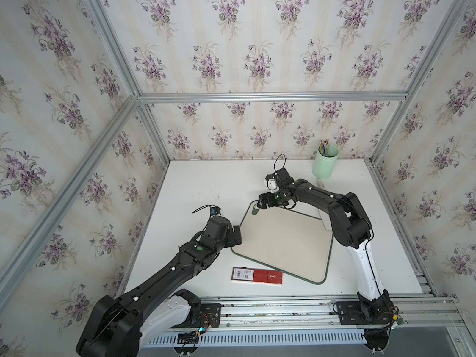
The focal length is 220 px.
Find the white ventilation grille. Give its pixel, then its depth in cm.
(207, 337), 71.0 cm
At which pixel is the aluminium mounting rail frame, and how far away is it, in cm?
(245, 313), 76.1 cm
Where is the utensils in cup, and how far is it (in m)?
(324, 145), 1.050 m
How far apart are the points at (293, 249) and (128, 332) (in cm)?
62.3
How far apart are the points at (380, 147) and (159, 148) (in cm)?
119.8
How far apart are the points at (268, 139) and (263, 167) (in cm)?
15.4
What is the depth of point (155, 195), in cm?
113.0
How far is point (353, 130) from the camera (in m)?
1.15
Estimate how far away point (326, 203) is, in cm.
62.7
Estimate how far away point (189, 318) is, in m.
0.65
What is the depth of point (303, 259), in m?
0.86
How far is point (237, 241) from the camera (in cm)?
77.6
